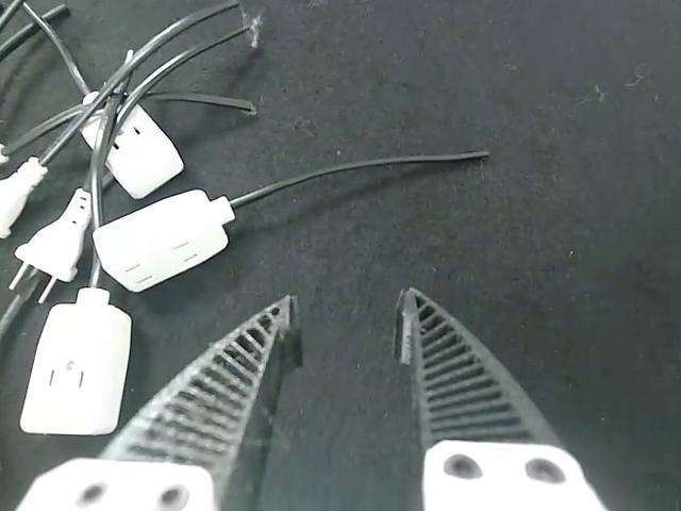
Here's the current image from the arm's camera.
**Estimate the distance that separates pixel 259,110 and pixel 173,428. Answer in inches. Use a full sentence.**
The distance from pixel 259,110 to pixel 173,428 is 7.8in.

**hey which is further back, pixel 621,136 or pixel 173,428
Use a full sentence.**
Between pixel 621,136 and pixel 173,428, the object deeper in the scene is pixel 621,136.

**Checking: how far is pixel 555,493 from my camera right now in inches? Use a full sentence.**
Pixel 555,493 appears at a camera distance of 2.9in.

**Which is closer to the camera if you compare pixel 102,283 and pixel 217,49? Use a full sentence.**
Looking at pixel 102,283 and pixel 217,49, what sits nearer the lens is pixel 102,283.

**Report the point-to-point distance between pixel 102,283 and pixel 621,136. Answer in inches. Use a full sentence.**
In the real scene, pixel 102,283 and pixel 621,136 are separated by 10.3in, point to point.

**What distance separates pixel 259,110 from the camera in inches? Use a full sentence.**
The camera is separated from pixel 259,110 by 10.1in.

